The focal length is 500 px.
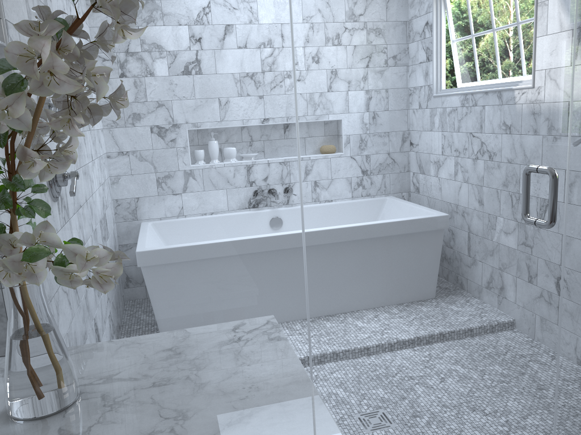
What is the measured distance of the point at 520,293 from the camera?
4058mm

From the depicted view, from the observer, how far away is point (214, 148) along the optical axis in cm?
542

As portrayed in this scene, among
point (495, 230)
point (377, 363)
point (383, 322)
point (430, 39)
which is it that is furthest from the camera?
point (430, 39)

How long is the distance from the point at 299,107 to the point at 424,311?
8.47ft

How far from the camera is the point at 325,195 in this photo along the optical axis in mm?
5255

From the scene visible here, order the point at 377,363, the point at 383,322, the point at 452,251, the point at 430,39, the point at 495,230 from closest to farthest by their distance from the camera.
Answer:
1. the point at 377,363
2. the point at 383,322
3. the point at 495,230
4. the point at 452,251
5. the point at 430,39

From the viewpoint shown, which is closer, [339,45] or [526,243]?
[526,243]

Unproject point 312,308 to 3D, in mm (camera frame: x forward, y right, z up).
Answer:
(4275, 186, -774)

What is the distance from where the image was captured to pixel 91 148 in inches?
193

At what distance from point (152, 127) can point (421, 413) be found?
394 cm

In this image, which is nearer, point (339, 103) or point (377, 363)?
point (377, 363)

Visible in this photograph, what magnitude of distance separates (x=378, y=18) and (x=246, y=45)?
60.0 inches

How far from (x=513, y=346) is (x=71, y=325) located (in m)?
3.32

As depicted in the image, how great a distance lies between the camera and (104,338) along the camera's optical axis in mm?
4145

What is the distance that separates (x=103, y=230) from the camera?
4.75 m

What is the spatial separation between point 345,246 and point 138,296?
2.25m

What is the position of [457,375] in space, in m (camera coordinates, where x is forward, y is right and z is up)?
(3.51, 1.16, -1.10)

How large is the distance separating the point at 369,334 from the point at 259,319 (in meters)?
2.85

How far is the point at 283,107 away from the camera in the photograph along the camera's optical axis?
5473mm

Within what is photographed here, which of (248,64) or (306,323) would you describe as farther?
(248,64)

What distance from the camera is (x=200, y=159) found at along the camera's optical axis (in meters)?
5.41

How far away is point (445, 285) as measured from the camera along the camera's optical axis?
4.60 m

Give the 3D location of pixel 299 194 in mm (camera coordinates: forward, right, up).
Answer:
(5260, 92, 240)
